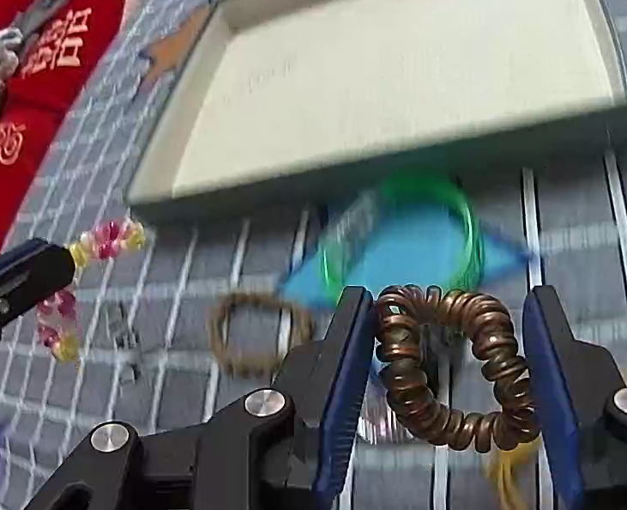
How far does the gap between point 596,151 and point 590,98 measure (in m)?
0.036

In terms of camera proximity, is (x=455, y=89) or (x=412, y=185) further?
(x=455, y=89)

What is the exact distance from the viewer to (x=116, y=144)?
0.437m

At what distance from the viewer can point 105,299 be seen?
33.8cm

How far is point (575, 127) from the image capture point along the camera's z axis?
0.197 metres

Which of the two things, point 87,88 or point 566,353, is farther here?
point 87,88

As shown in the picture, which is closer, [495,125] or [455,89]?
[495,125]

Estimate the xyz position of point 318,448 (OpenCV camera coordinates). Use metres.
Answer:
(0.000, 0.030, 0.078)

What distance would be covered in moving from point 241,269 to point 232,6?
0.248 meters

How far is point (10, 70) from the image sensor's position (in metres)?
1.089

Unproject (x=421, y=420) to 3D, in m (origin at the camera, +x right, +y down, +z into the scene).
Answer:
(0.025, 0.041, 0.123)

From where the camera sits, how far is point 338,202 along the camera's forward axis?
27.3cm

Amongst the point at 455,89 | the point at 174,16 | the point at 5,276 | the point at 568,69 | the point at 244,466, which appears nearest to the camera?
the point at 244,466

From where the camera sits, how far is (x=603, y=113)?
0.187 m

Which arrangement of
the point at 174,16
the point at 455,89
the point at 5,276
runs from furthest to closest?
1. the point at 174,16
2. the point at 455,89
3. the point at 5,276

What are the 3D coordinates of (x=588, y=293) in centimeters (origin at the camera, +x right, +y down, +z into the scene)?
(10.6, 1.8, 18.6)

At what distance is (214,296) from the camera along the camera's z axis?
28.8 cm

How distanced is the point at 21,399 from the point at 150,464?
33.9 centimetres

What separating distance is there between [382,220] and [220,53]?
24.2cm

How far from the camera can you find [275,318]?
260mm

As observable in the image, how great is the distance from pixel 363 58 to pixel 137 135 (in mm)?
212

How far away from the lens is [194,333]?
282 millimetres

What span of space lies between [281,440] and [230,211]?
0.743 ft
